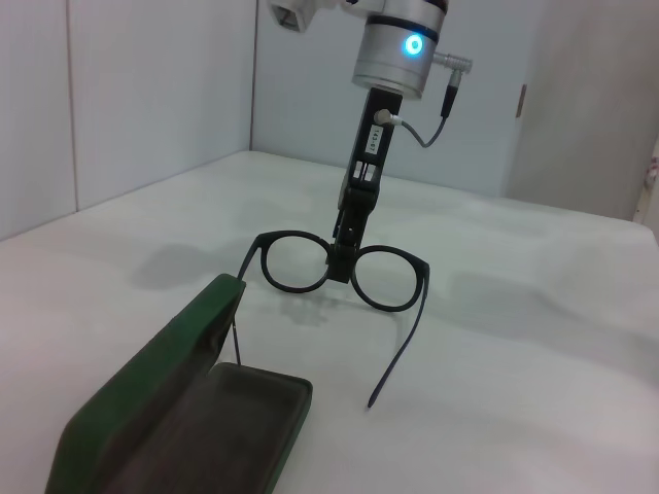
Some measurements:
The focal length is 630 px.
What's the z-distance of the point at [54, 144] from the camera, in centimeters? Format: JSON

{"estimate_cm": 59.1}

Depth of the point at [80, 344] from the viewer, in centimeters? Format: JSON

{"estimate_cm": 42.7}

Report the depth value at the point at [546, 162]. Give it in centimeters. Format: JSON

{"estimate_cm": 173.6}

